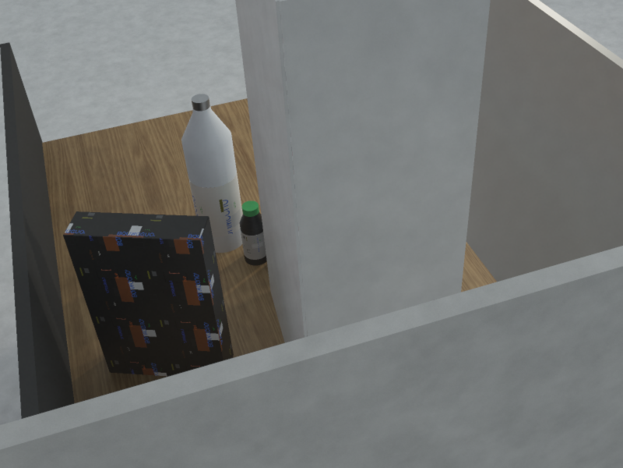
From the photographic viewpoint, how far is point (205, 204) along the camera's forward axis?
4.618ft

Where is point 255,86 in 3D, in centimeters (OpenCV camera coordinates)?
(-7.1, -18.8, 98.8)

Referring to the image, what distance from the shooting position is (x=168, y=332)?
118.5 centimetres

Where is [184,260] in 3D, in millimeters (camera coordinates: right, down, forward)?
(-176, 37, 1081)

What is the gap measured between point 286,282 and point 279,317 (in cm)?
24.4

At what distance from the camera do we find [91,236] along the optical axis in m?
1.07

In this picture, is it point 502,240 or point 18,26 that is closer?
point 502,240

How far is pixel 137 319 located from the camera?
3.850ft

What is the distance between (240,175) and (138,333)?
1.851 feet

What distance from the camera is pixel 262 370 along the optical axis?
53.6cm

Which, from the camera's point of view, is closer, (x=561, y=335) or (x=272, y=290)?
(x=561, y=335)

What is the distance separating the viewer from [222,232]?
1.45 m

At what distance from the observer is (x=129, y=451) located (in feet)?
1.77

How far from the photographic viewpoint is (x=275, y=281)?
1252 mm

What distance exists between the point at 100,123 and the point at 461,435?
284.6 centimetres

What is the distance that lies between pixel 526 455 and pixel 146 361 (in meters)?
0.69

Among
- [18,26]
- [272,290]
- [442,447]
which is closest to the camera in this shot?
[442,447]

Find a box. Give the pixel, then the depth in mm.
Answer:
[151,290], 1128 mm
